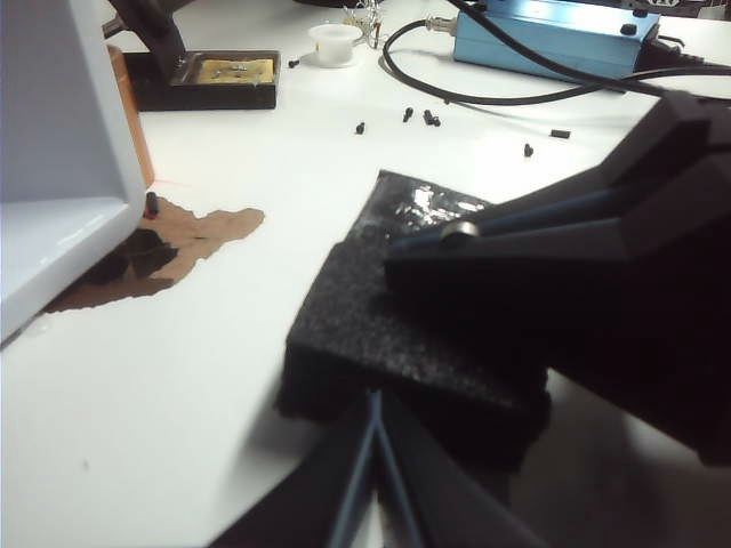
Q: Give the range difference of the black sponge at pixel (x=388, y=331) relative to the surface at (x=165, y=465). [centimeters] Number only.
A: -2.0
